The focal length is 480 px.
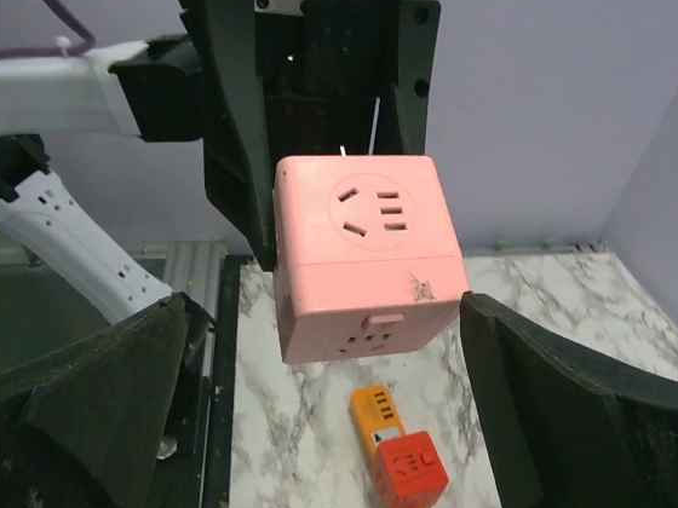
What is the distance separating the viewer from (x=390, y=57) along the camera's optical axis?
0.223 meters

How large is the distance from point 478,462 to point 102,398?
583 millimetres

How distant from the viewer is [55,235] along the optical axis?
45.9 cm

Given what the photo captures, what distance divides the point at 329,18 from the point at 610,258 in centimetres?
86.5

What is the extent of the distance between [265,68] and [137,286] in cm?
36.5

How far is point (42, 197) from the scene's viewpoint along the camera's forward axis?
17.74 inches

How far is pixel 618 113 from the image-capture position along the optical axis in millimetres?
779

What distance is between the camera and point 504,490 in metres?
0.113

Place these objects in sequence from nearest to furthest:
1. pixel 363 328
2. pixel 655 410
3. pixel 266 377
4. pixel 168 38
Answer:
pixel 655 410 < pixel 363 328 < pixel 168 38 < pixel 266 377

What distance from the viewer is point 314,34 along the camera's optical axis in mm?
218

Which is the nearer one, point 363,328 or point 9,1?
point 363,328

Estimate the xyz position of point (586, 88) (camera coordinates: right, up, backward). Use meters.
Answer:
(0.396, 0.264, -0.743)

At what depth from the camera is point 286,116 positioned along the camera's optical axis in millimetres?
234

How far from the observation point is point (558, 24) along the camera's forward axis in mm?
670

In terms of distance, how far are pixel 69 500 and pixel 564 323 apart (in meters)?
0.798

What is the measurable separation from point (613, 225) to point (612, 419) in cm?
100.3

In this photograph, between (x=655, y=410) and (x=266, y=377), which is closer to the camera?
(x=655, y=410)

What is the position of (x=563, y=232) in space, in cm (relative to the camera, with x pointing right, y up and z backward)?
(45.2, 4.3, -94.7)

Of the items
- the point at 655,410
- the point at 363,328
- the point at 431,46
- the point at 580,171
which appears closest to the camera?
the point at 655,410

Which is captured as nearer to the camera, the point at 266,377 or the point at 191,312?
the point at 191,312

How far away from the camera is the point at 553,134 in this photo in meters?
0.792

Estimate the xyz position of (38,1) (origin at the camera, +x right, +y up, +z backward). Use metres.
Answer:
(-0.372, 0.312, -0.577)

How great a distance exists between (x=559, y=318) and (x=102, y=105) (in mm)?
718
